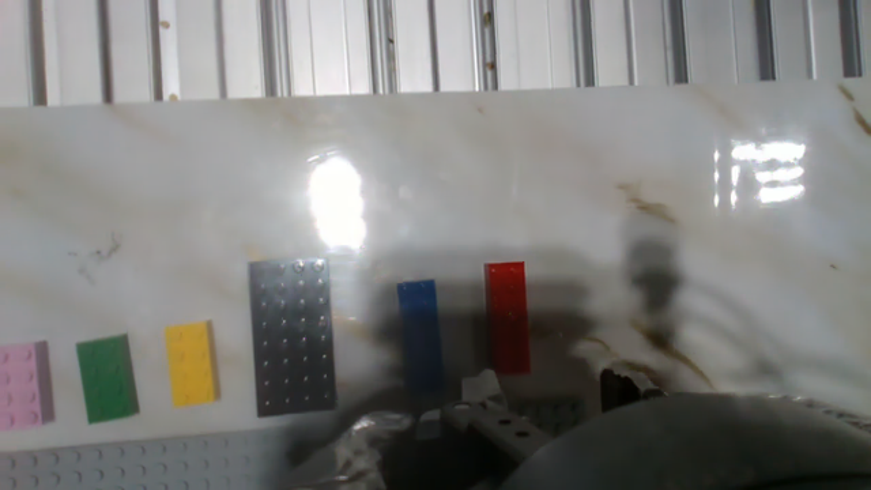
**Question:** Reply with right or left: which side of the red block seen at (506,274) is the baseplate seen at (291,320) on in the image?
**Answer:** left

**Question:** Is the baseplate skinnier than 20 mm?
**Answer:** No.

